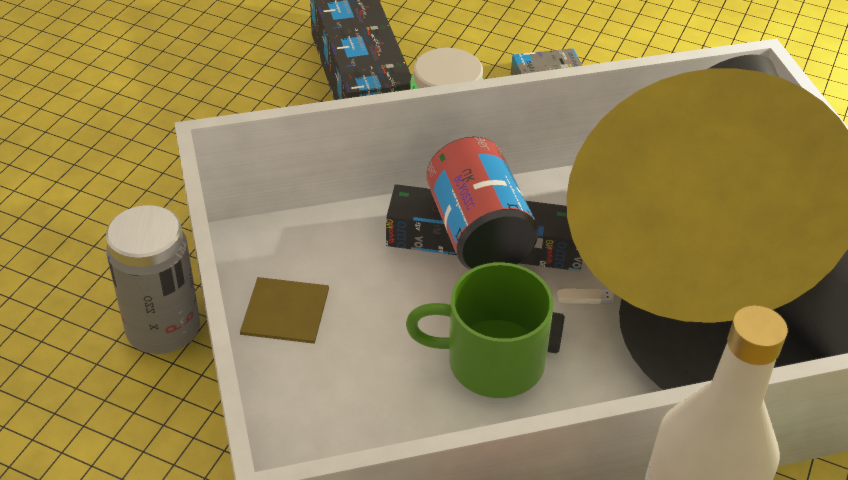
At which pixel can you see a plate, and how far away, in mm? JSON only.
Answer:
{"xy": [712, 194], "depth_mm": 1006}

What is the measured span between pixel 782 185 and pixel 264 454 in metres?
0.488

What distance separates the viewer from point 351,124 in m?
1.091

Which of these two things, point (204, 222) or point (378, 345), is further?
point (378, 345)

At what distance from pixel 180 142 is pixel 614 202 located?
0.388m

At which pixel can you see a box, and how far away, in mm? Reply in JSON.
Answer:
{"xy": [357, 48], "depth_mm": 1232}

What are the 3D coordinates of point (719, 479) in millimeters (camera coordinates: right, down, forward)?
(180, 146, 709)

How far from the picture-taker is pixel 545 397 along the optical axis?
991 mm

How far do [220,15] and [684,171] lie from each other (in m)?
0.627

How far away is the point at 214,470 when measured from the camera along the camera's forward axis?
93.4 cm

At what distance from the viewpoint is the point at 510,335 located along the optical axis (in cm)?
101.6

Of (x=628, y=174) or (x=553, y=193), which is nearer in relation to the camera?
(x=628, y=174)

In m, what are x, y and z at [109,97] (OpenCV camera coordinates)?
(-0.342, -0.155, 1.268)

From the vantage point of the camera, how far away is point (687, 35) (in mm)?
1380

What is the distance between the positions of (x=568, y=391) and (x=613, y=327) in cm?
8.7

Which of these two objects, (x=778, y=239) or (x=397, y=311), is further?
(x=397, y=311)

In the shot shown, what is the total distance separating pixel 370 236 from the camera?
1.123 m

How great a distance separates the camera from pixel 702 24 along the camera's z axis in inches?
55.00

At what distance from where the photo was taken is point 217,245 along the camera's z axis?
1109mm
